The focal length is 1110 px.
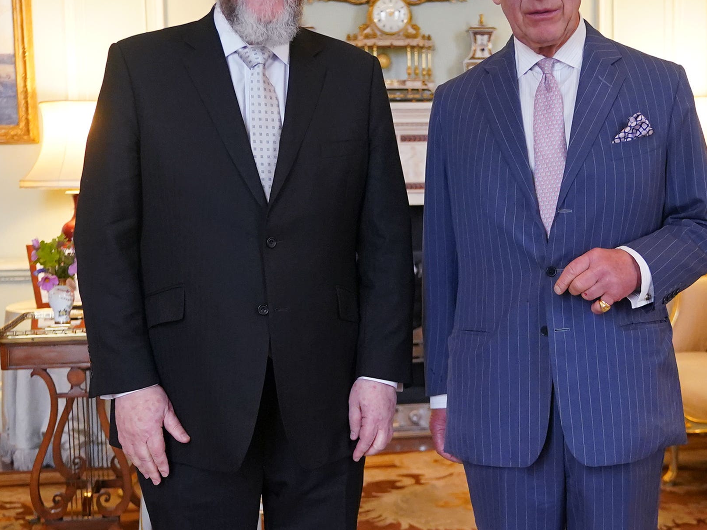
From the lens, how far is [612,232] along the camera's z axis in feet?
6.60

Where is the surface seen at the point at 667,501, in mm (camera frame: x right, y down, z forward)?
(1260, 949, 4381)

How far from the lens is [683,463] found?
502cm

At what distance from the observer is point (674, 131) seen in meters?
2.07

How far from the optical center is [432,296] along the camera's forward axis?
224 cm

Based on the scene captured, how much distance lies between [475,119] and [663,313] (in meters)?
0.51

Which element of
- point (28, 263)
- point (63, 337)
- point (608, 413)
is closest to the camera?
point (608, 413)

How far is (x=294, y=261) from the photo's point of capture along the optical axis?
208 centimetres

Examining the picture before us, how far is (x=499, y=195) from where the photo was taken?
6.74 ft

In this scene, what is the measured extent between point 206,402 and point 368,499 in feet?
8.47

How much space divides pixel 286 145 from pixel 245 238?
193 millimetres

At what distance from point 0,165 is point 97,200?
418 centimetres

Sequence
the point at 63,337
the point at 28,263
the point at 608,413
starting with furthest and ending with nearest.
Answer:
1. the point at 28,263
2. the point at 63,337
3. the point at 608,413

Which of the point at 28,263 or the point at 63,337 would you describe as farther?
the point at 28,263

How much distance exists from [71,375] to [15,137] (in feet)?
8.06

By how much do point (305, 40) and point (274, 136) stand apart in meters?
0.22

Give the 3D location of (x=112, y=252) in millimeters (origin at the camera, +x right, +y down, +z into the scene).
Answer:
(-439, -24, 2045)

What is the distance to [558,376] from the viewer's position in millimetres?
1981

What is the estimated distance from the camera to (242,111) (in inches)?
83.7

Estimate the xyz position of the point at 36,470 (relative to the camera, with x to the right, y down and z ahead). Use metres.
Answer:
(-1.14, 0.74, 4.04)

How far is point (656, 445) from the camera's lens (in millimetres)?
2025

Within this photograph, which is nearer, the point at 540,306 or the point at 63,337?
the point at 540,306

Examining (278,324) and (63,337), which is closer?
(278,324)
